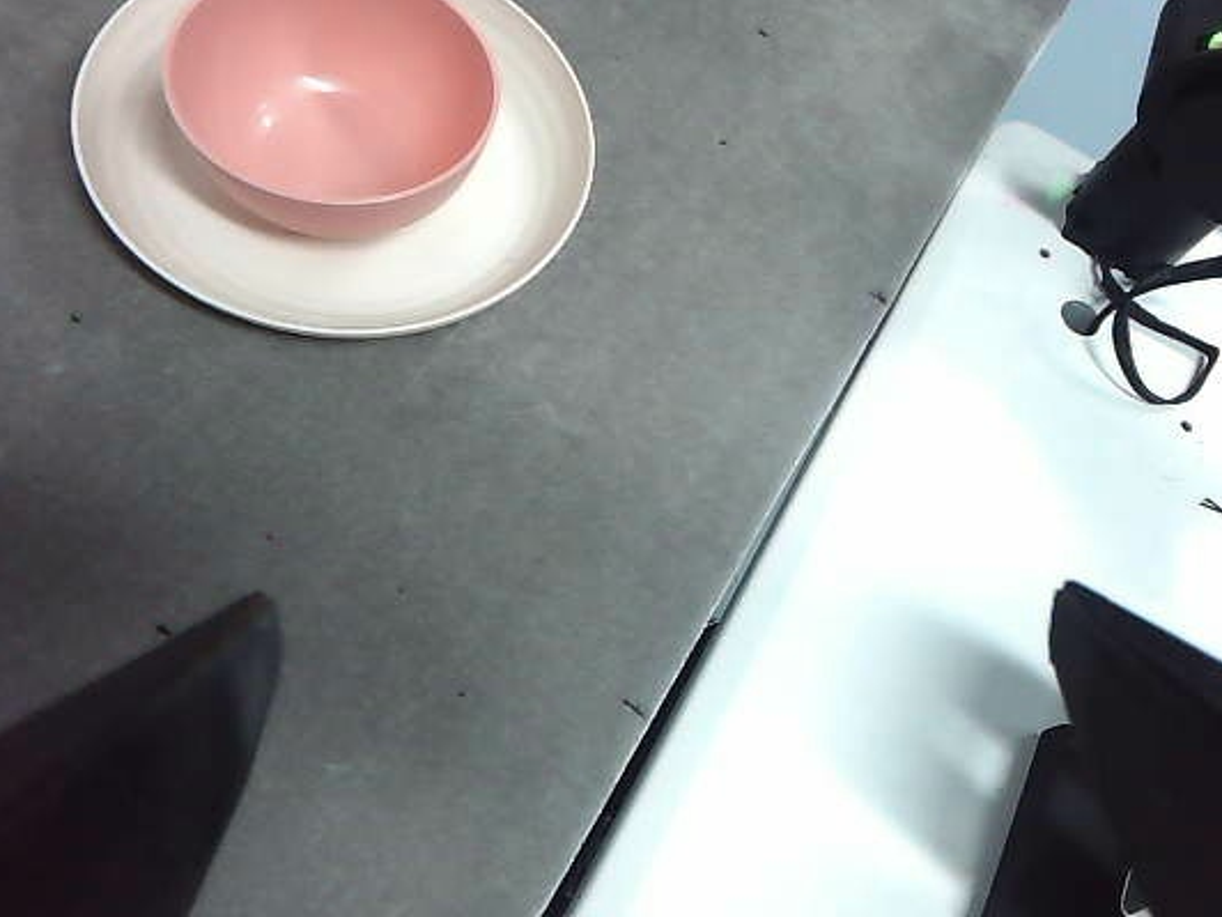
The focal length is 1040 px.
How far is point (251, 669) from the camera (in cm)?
11.5
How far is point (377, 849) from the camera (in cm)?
32.8
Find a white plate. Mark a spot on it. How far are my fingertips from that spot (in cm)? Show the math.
Where the fingertips would meet: at (677, 617), depth ≈ 12.3 cm
White plate: at (414, 279), depth ≈ 41.7 cm
Forward = object depth − fingertip depth = 41.7 − 12.3 = 29.4 cm
Right of the fingertips ≈ -10.3 cm
Down from the fingertips ≈ -6.5 cm
Total distance = √(forward² + right² + down²) = √(29.4² + (-10.3)² + (-6.5)²) = 31.8 cm
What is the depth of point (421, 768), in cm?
34.2
